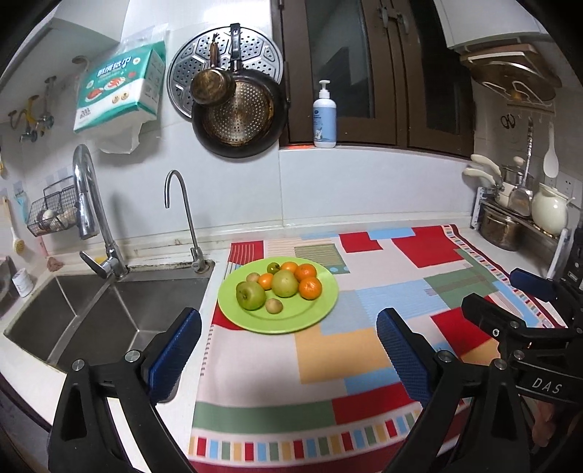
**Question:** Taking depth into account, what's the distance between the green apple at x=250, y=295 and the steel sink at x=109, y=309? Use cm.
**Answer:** It comes to 38.7 cm.

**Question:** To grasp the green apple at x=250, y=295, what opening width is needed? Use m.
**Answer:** It measures about 0.051 m.

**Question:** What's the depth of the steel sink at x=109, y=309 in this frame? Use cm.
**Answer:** Maybe 40.3 cm.

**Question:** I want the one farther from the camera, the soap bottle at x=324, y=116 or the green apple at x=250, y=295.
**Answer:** Probably the soap bottle.

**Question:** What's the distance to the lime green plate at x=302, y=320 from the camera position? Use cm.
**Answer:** 33.7 cm or so.

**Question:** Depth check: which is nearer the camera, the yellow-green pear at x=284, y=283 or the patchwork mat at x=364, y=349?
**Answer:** The patchwork mat, by the look of it.

